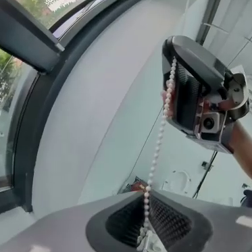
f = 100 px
(1) How far away does pixel (196, 100) sit from the point where this was shot?
Solution: 5.5in
(2) Which one is less deep in the scene, pixel (63, 70) or pixel (142, 197)?
Solution: pixel (142, 197)
(3) Checking: how far is pixel (66, 140) from my camera right now?
Solution: 10.8in
(4) how far behind pixel (108, 73), depth-wise, is pixel (224, 187)?
Solution: 34.1in
